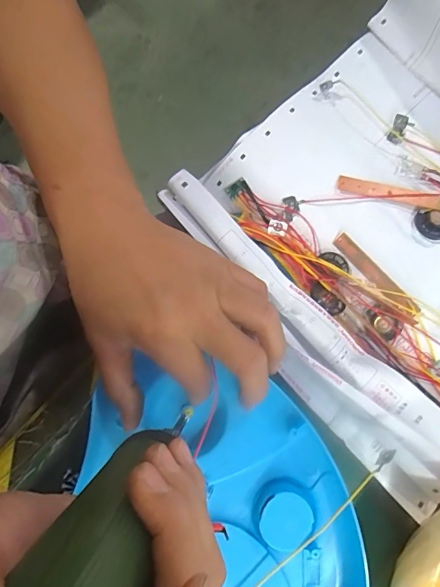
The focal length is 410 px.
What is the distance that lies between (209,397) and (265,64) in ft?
3.89

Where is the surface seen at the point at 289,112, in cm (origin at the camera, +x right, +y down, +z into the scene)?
(5.6, -14.3, 32.1)

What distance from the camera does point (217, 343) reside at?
0.22m

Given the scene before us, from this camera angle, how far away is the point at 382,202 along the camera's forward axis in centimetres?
30.3

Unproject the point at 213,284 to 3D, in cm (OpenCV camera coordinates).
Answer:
(-0.3, -0.5, 23.4)

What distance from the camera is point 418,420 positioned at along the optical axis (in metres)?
0.26

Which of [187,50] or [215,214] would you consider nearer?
[215,214]

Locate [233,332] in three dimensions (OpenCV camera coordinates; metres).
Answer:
(0.008, 0.022, 0.225)

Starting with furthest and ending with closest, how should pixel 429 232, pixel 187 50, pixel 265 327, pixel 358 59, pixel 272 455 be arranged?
pixel 187 50
pixel 358 59
pixel 429 232
pixel 272 455
pixel 265 327

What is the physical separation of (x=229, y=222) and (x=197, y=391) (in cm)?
11.4

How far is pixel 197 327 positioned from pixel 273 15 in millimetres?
1242

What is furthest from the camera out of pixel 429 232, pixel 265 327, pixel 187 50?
pixel 187 50

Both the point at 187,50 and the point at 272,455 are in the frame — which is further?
the point at 187,50

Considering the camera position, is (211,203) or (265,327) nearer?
(265,327)

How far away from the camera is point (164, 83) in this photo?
1.21 meters

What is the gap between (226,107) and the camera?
1179mm

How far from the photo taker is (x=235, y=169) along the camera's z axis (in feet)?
1.05

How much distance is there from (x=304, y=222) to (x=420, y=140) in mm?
119

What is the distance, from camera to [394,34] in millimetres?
326

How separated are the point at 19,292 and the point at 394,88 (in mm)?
321

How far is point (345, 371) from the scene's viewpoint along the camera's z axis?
265 mm

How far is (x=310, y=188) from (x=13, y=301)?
0.22 metres

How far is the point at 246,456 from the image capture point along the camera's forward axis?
10.27 inches
